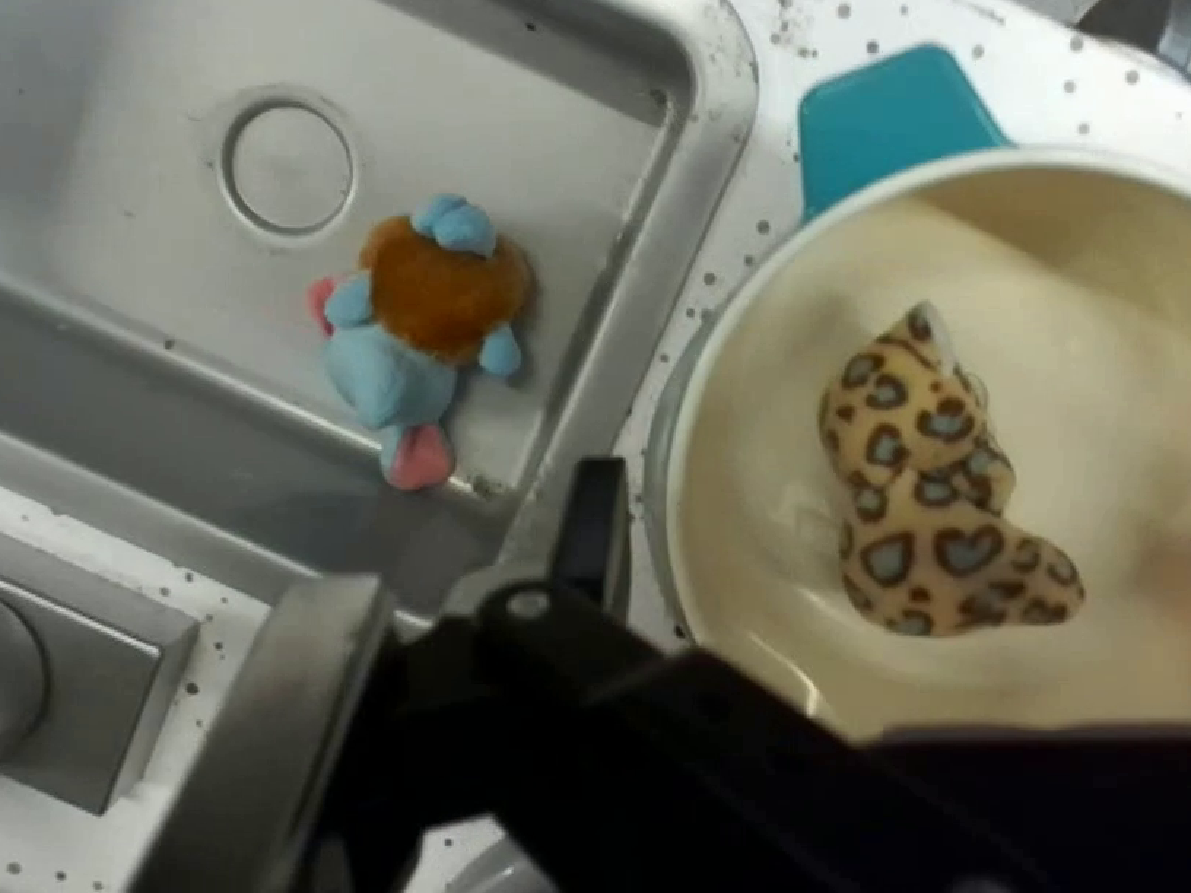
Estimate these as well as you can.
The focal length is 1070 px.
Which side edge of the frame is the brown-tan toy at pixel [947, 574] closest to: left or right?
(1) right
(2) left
1
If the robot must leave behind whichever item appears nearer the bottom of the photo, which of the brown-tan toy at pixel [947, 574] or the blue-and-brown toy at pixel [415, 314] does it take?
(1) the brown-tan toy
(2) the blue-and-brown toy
2
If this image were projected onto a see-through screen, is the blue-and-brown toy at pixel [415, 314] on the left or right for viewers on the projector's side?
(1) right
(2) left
2
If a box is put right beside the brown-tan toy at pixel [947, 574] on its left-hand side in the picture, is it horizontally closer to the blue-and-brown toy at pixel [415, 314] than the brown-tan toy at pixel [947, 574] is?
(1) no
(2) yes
2
